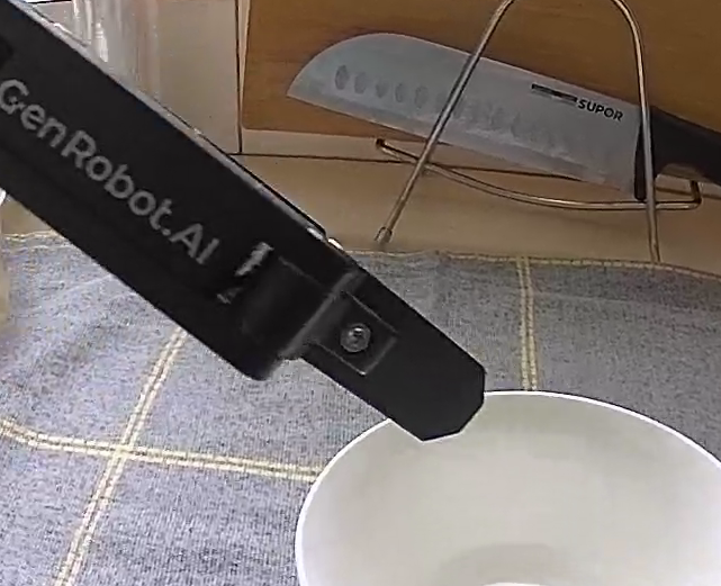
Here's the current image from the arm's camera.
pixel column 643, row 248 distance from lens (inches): 17.4
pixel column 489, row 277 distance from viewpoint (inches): 16.1
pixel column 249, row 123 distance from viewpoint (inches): 16.9
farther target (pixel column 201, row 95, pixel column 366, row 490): pixel column 201, row 95
